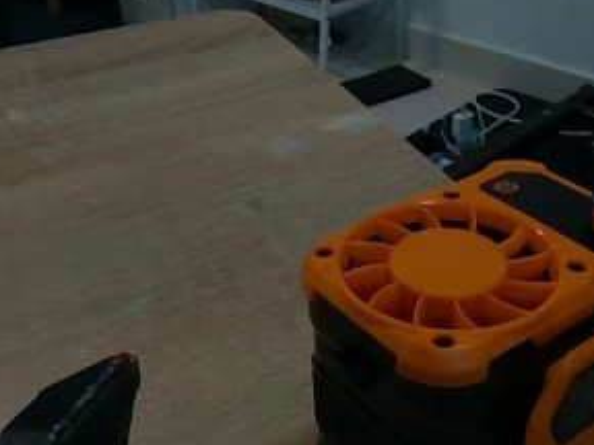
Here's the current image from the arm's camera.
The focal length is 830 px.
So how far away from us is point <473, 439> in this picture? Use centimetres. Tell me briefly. Point <473, 439> is at a depth of 17.5 cm.
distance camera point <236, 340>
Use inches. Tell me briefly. The camera sees point <236, 340> at a depth of 11.5 in.
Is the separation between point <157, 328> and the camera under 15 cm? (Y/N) N
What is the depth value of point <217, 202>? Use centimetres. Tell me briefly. The z-distance from the camera to point <217, 202> is 37.4 cm.
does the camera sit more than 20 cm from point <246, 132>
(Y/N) Y
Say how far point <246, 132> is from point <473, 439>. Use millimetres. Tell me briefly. The real-world distance between point <246, 132> and point <473, 439> is approximately 281 mm.
